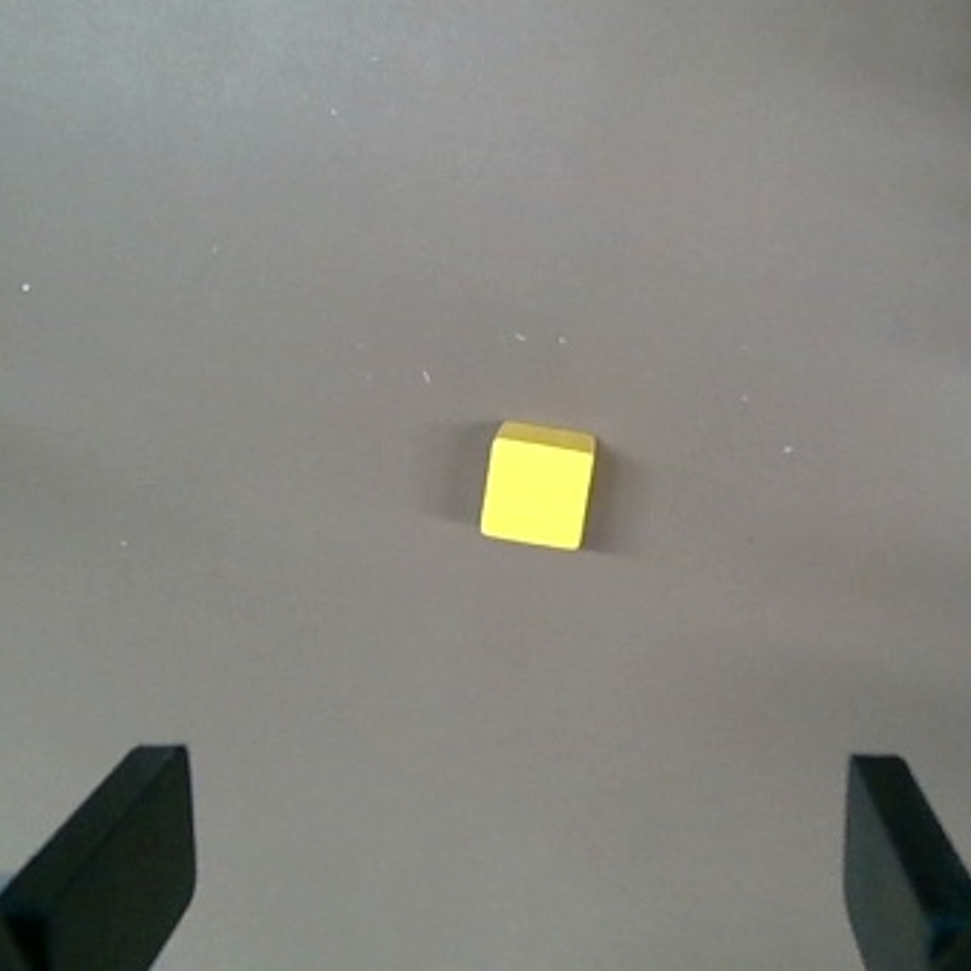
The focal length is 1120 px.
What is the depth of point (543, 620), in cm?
61.0
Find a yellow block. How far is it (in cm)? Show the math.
Location: (534, 502)
Endpoints: (487, 477), (590, 492)
Span in the image = √((590 - 487)² + (492 - 477)²) = 104 px
Actual span ≈ 5.2 cm
Distance from the camera = focal length · actual span / span in the image = 1120 · 5.2 / 104 = 56.0 cm
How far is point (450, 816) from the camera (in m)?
0.629
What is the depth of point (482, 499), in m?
0.602
